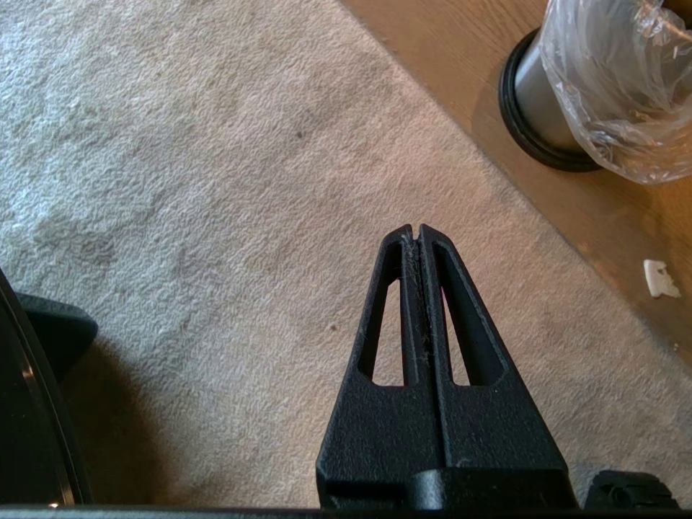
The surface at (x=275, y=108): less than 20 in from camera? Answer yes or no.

No

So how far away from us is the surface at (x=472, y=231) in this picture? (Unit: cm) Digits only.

67.6

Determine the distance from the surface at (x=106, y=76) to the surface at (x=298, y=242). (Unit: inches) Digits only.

15.1

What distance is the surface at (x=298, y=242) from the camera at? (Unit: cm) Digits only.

68.1

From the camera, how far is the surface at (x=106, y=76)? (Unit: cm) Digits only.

72.3

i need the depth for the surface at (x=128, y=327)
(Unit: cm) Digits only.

67.5

